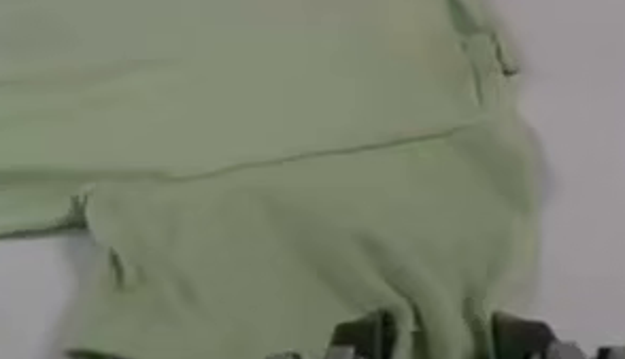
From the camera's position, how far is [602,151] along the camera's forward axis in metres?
0.32

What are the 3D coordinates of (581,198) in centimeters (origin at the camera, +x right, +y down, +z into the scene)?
(11.7, 0.8, 28.9)

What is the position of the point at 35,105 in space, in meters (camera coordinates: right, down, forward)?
(-0.139, -0.038, 0.382)

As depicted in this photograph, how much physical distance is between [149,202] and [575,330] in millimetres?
174

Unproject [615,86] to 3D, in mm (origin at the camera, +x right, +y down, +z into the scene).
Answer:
(175, -54, 380)

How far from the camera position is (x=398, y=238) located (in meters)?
0.26

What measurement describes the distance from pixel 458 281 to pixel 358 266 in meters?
0.04

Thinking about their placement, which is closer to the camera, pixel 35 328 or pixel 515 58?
pixel 35 328

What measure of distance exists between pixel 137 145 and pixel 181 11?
0.17 meters

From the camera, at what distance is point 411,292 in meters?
0.24

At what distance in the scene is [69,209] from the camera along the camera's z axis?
0.31m

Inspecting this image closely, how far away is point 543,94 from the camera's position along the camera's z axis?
0.38 m

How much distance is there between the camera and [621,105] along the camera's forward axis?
1.182ft

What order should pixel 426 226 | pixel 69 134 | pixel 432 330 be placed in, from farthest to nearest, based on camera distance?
1. pixel 69 134
2. pixel 426 226
3. pixel 432 330

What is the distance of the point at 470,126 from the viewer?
13.50 inches

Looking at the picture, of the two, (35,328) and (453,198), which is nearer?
(35,328)

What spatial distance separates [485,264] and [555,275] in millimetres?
27

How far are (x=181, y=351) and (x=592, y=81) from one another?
0.28 metres

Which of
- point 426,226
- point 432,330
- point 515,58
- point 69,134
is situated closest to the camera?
point 432,330

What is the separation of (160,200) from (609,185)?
0.19m

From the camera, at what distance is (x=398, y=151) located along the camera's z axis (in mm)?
326

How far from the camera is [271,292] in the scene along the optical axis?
252 mm

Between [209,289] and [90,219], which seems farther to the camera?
[90,219]
